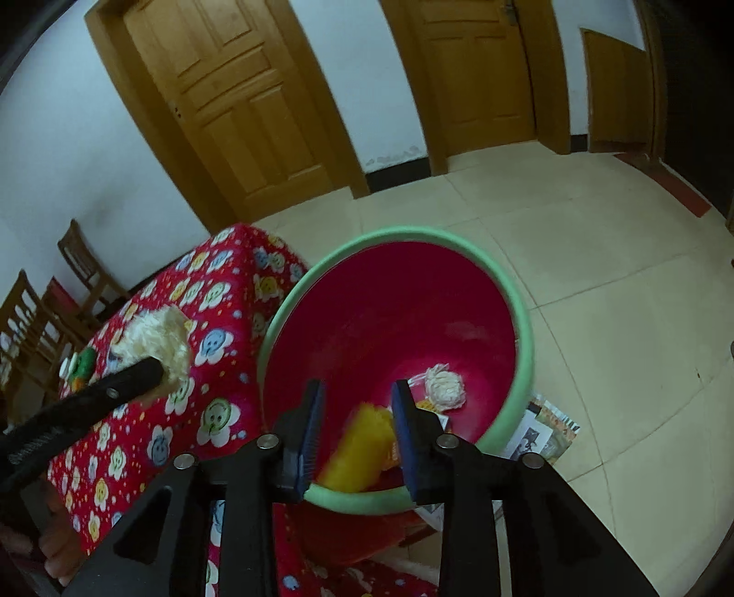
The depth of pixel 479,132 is 136.4 centimetres.
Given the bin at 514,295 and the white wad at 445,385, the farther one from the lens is the white wad.
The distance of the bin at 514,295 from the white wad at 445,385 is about 21.8 centimetres.
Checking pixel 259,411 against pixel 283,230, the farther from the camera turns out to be pixel 283,230.
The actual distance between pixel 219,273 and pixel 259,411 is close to 18.4 centimetres.
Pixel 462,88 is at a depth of 115.5 centimetres.
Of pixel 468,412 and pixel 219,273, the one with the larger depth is pixel 468,412.
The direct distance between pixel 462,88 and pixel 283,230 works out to 134.4 centimetres.
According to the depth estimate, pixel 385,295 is 32.0 centimetres from the camera.
